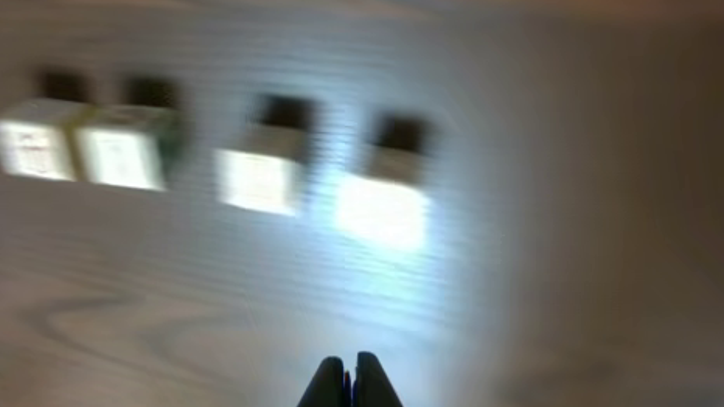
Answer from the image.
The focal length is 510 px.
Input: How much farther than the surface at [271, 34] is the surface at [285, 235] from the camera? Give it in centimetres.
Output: Relative to the camera, the surface at [285, 235] is deeper than the surface at [271, 34] by 5.6 centimetres.
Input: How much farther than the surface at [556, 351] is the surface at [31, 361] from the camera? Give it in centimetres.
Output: Relative to the camera, the surface at [31, 361] is deeper than the surface at [556, 351] by 9.7 centimetres.
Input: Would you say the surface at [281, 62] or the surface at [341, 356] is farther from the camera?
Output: Looking at the surface at [281, 62] and the surface at [341, 356], the one further back is the surface at [341, 356].
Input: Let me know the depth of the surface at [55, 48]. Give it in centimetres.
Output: The camera depth at the surface at [55, 48] is 23.4 centimetres.
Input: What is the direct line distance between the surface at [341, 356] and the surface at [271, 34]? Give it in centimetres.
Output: The segment joining the surface at [341, 356] and the surface at [271, 34] has a length of 19.6 centimetres.
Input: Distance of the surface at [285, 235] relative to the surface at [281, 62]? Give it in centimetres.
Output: Straight-line distance, the surface at [281, 62] to the surface at [285, 235]: 9.4 centimetres.
